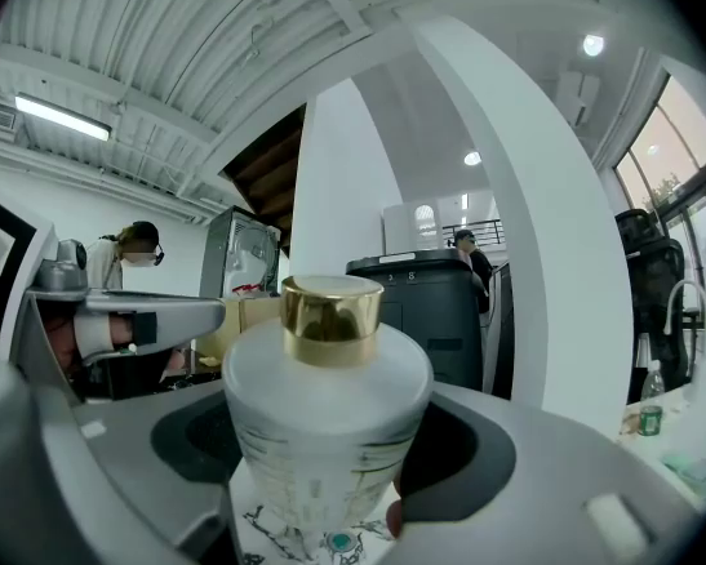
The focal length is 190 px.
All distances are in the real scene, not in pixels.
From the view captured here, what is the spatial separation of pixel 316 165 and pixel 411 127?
386.5 cm

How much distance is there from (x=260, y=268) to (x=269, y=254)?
183 millimetres

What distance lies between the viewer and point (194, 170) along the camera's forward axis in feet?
5.099

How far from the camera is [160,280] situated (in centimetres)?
204.7

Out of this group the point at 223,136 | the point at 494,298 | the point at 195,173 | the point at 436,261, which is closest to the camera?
the point at 436,261

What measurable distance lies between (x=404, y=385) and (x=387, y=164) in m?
3.026

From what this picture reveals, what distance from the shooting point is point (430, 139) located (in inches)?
145.54

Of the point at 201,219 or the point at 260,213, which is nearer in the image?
the point at 260,213

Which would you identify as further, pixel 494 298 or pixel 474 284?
pixel 494 298

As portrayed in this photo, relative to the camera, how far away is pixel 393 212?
1.853 metres

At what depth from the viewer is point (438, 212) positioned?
1.669 metres

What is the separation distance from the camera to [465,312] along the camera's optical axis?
2.095 feet

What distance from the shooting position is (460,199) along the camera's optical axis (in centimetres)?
462.9

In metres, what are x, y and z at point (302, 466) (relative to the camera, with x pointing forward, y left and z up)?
(0.042, 0.013, -0.053)

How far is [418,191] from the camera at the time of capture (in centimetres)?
513.4

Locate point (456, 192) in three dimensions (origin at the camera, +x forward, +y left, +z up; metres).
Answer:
(4.853, -2.827, 2.418)

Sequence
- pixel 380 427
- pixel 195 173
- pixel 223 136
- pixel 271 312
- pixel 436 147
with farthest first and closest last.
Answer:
pixel 436 147 > pixel 195 173 > pixel 223 136 > pixel 271 312 > pixel 380 427

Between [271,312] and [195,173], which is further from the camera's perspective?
[195,173]

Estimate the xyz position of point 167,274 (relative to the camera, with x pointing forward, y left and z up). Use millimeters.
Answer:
(2134, 2690, 147)

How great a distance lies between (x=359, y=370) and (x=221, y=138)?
84.81 inches

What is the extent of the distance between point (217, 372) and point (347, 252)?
3.147ft

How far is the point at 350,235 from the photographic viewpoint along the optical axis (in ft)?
4.206

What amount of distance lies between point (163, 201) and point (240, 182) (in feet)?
3.894
